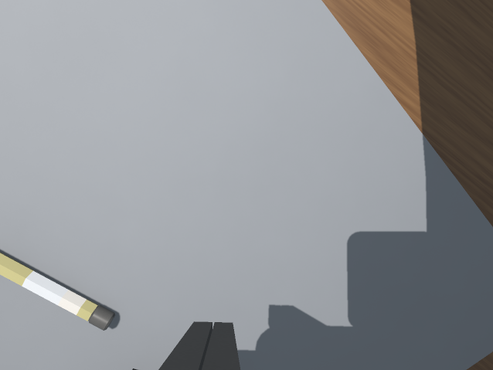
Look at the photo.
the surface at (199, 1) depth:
177 mm
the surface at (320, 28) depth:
178 mm
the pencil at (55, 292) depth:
192 mm
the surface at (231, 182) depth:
191 mm
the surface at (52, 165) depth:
191 mm
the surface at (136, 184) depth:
192 mm
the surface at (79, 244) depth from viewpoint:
197 mm
